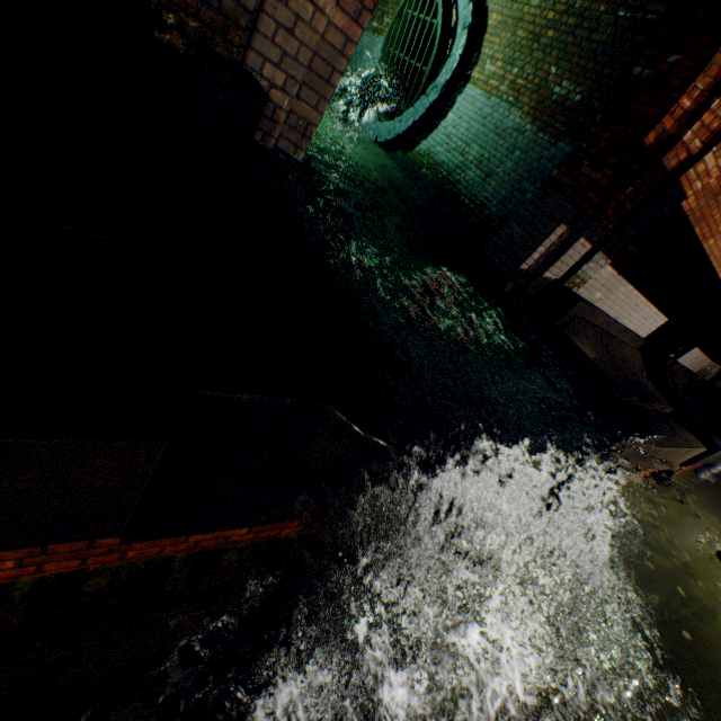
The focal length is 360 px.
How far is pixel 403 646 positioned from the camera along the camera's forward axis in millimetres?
5977

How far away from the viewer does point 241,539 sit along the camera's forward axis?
84.7 inches

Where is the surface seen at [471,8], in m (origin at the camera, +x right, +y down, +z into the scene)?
(2.03, -6.44, 6.59)

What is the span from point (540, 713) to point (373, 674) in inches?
159

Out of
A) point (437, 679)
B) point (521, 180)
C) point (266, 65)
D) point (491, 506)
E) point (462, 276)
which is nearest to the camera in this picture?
point (266, 65)

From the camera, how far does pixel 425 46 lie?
7.49 m

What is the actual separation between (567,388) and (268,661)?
12.4 feet

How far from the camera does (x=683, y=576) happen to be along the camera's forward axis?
692 cm

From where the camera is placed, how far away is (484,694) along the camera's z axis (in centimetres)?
651

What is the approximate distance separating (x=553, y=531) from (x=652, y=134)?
9.57 m

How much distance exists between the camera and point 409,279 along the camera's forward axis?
4328 mm

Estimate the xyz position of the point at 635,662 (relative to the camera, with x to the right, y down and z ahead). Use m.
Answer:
(7.06, 7.75, 9.23)

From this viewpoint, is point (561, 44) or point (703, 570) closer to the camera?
point (561, 44)

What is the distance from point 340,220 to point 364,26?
210 centimetres

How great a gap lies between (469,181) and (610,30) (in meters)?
2.48

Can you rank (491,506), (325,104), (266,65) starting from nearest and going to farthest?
(266,65) → (325,104) → (491,506)

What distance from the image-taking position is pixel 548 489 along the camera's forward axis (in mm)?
4559

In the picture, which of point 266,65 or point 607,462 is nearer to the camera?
point 266,65

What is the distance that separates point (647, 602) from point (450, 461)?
867 centimetres

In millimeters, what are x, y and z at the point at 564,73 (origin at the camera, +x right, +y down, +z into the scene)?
(3029, -4247, 5340)

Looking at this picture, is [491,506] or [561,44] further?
[561,44]

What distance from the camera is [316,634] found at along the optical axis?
5.12m

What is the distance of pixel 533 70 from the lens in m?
5.78
